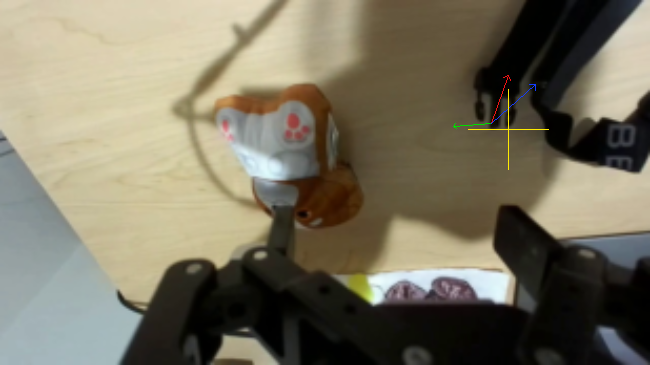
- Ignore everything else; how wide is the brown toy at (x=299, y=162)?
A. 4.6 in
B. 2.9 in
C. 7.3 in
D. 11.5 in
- B
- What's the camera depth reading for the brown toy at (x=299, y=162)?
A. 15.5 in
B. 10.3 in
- B
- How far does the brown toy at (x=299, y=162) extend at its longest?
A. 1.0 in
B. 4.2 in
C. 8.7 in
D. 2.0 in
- B
